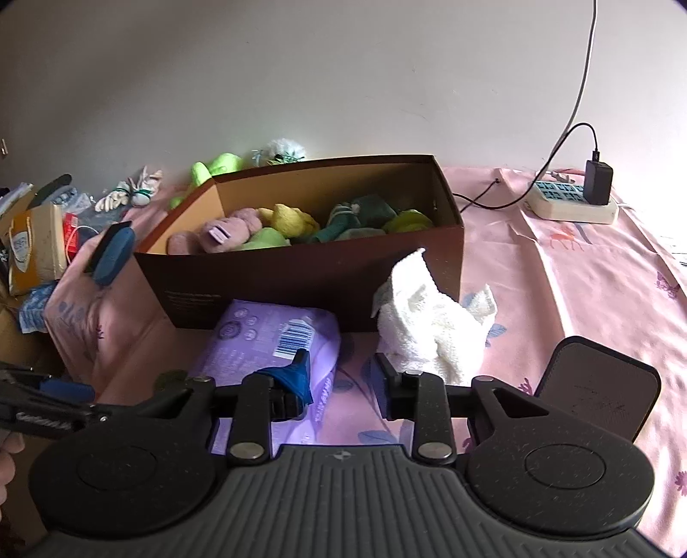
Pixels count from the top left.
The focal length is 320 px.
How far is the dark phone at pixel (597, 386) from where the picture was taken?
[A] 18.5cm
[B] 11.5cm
[B] 11.5cm
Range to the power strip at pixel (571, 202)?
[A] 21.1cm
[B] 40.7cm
[B] 40.7cm
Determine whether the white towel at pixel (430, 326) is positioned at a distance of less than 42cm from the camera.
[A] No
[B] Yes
[B] Yes
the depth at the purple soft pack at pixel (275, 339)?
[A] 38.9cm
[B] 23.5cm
[B] 23.5cm
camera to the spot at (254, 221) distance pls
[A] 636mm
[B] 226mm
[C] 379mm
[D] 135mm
[C] 379mm
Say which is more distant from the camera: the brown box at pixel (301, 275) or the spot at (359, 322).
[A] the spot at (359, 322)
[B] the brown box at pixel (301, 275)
[A] the spot at (359, 322)
